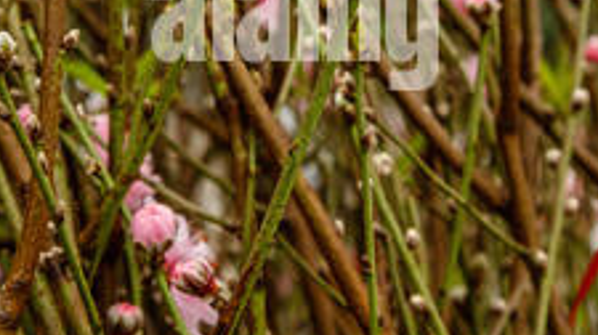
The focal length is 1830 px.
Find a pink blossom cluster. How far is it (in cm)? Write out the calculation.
Location: (168, 243)
Edges: (99, 115), (213, 323)
Size in the image = √((213 − 99)² + (323 − 115)²) = 237 px
Physical size ≈ 5.8 cm
Distance = focal length × physical size ÷ size in the image = 1830 × 5.8 ÷ 237 = 44.8 cm
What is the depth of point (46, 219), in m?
0.42
